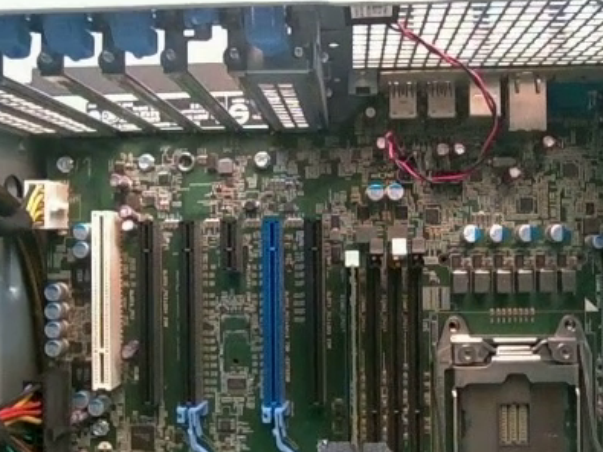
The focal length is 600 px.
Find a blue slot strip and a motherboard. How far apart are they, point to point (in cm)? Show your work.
Blue slot strip: at (275, 411), depth ≈ 28.9 cm
Motherboard: at (264, 298), depth ≈ 29.4 cm
Offset in the image plane ≈ 5.4 cm
Depth offset = 29.4 − 28.9 = 0.5 cm
Total distance = √(offset in the image plane² + depth offset²) = √(5.4² + 0.5²) = 5.4 cm
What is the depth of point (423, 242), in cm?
28.0
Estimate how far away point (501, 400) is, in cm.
29.3
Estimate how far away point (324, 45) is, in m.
0.230
